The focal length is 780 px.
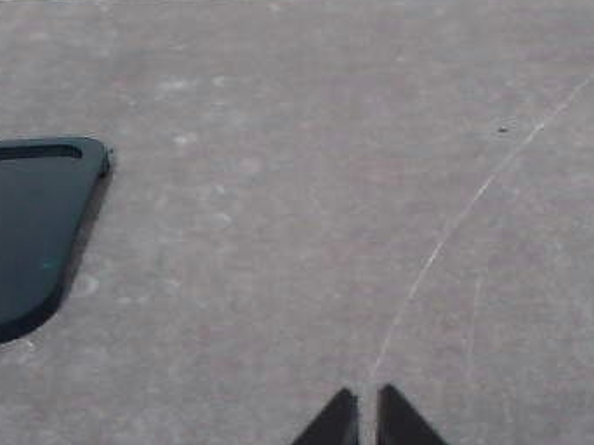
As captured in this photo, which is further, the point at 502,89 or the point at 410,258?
the point at 502,89

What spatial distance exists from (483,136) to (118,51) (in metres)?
0.282

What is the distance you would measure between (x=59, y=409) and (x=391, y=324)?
0.129 metres

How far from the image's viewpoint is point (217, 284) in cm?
34.6

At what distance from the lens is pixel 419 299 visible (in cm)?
33.0

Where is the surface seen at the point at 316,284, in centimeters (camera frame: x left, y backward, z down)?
(-0.9, -34.2, 2.7)

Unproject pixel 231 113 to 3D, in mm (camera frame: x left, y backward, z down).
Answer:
(40, -491, -68)

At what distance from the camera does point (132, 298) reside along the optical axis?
1.120 ft

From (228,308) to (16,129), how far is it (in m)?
0.223

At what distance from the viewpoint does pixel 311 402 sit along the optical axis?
0.932 ft

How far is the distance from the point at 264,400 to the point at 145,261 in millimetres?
107

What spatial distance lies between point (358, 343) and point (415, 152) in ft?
0.537

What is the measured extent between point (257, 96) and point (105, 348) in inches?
9.45

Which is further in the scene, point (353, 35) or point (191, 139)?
point (353, 35)

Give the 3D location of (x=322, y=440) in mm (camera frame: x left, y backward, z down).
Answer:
(-3, -102, 28)

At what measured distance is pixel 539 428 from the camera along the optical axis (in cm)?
26.7

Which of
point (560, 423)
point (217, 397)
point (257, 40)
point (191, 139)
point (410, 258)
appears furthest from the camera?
point (257, 40)

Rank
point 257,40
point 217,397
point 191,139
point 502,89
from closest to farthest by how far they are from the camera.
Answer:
point 217,397 → point 191,139 → point 502,89 → point 257,40

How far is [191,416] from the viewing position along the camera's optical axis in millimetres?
282

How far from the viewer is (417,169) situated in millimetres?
423

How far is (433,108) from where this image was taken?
486 millimetres

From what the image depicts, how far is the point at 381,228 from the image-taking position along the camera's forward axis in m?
0.377

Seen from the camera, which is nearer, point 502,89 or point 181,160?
point 181,160
